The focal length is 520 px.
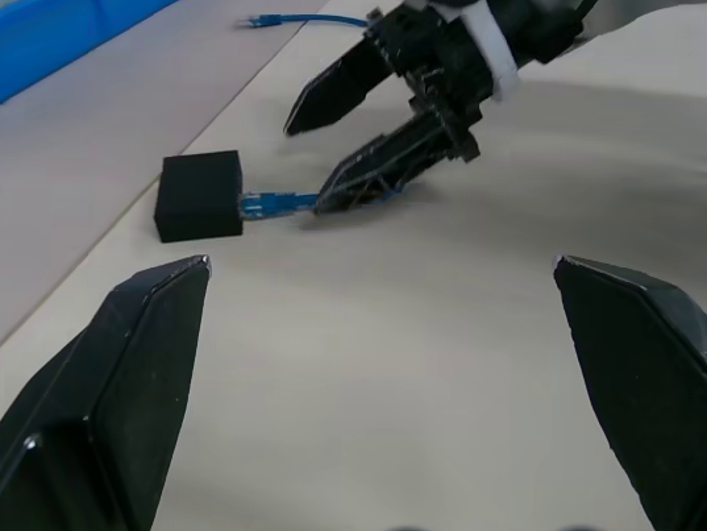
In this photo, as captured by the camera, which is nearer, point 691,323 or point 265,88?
point 691,323

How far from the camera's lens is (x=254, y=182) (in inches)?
11.69

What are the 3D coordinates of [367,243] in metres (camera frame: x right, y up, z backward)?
(0.007, 0.011, -0.265)

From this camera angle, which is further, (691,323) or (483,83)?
(483,83)

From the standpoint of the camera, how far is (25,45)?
352 mm

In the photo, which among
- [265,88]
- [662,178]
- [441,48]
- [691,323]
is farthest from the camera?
[265,88]

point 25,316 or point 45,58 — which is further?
point 45,58

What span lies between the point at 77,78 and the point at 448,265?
325mm

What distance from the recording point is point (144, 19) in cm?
45.3

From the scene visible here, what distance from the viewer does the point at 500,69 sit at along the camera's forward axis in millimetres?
233

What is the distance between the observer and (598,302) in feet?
0.29

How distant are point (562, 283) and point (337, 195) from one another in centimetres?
16.7

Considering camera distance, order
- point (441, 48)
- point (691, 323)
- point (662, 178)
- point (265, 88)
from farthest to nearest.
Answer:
point (265, 88) → point (662, 178) → point (441, 48) → point (691, 323)

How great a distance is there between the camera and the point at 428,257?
25.8cm

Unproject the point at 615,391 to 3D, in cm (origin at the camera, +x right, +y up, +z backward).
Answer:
(4.2, -2.0, -8.4)

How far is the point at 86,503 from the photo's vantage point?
0.205 ft

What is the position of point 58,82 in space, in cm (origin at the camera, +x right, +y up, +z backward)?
(-22.6, 14.0, -38.4)

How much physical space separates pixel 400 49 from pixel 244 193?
10.8 cm

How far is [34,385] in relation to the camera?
62 millimetres

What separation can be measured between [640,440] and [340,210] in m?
0.20

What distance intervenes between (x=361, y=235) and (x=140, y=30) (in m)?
0.32

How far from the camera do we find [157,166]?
31.2 centimetres

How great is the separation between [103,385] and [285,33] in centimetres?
43.2
